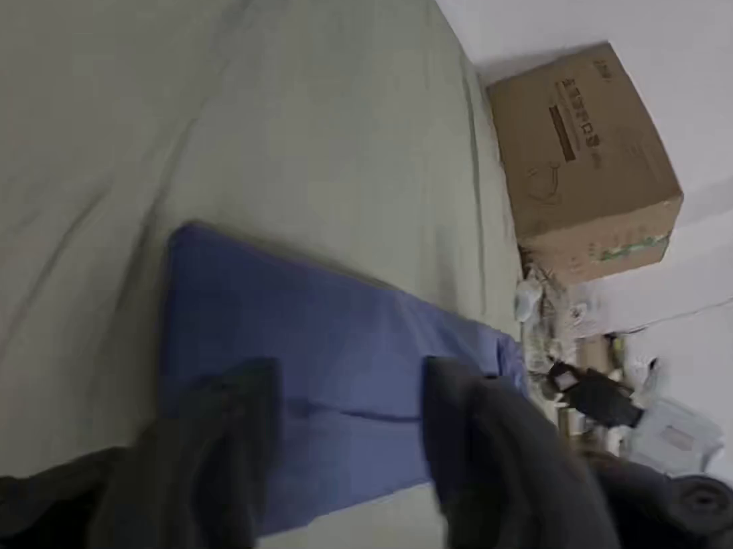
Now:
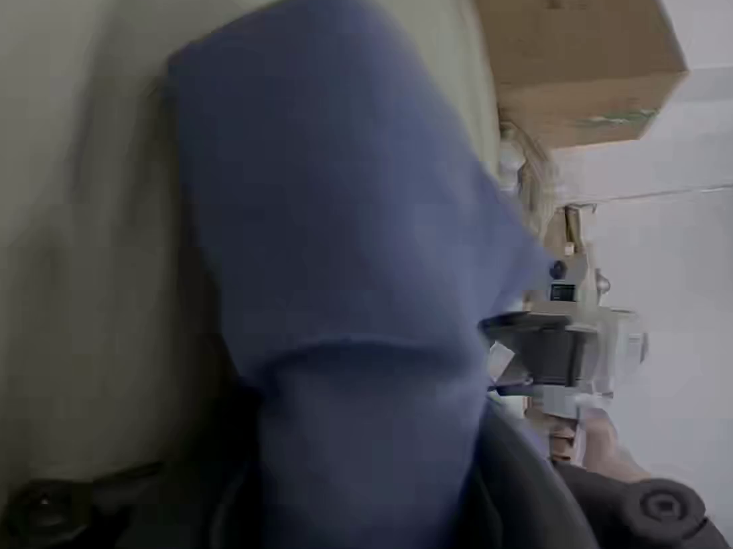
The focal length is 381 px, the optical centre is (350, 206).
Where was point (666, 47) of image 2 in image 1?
[663, 176]
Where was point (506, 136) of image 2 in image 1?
[528, 275]
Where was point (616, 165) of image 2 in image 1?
[661, 285]
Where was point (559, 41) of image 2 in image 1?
[574, 188]
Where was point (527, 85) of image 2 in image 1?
[551, 229]
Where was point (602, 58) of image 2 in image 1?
[609, 197]
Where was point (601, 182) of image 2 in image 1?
[648, 303]
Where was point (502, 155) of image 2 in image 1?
[522, 289]
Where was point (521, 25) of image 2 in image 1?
[543, 176]
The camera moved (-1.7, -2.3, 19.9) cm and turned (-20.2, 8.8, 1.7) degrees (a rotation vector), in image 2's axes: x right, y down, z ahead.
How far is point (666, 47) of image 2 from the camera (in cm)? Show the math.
Same point in image 1: (663, 176)
Lens distortion: too large to triangulate
Depth ~ 61.9 cm
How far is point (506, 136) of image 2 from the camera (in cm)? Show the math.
Same point in image 1: (528, 275)
Lens distortion: too large to triangulate
Depth ~ 77.5 cm
